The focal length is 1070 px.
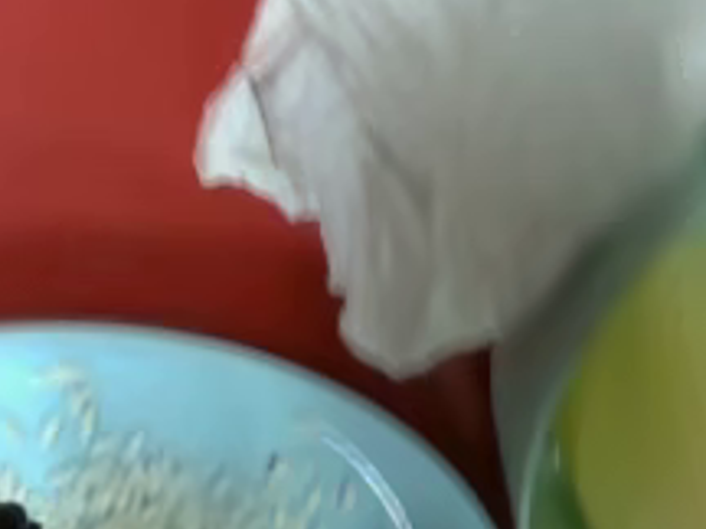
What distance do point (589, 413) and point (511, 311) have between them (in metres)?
0.023

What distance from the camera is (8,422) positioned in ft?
0.601

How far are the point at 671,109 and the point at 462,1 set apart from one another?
34 millimetres

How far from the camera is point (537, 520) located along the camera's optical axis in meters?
0.165

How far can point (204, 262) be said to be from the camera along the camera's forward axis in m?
0.186

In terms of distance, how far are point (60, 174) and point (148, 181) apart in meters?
0.014

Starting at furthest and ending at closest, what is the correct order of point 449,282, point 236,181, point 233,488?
1. point 233,488
2. point 236,181
3. point 449,282

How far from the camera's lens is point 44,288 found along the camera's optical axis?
182 mm

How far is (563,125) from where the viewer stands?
5.74 inches

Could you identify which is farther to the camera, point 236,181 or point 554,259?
point 236,181

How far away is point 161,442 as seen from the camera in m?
0.192

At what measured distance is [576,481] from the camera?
0.168m

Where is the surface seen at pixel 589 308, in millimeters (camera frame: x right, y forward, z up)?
(35, 153, -6)

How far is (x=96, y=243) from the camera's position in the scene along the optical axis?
0.180 meters

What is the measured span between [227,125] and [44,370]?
49mm

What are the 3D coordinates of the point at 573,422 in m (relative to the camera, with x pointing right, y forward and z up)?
(0.035, 0.167, -0.025)

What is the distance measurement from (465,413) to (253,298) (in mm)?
50

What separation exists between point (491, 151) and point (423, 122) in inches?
0.41

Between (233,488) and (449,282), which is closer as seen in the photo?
(449,282)

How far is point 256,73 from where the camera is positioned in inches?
6.59

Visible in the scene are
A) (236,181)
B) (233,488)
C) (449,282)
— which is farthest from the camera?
(233,488)

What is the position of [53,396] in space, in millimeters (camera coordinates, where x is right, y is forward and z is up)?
(-48, 183, -21)

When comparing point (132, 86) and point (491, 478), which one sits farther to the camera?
point (491, 478)
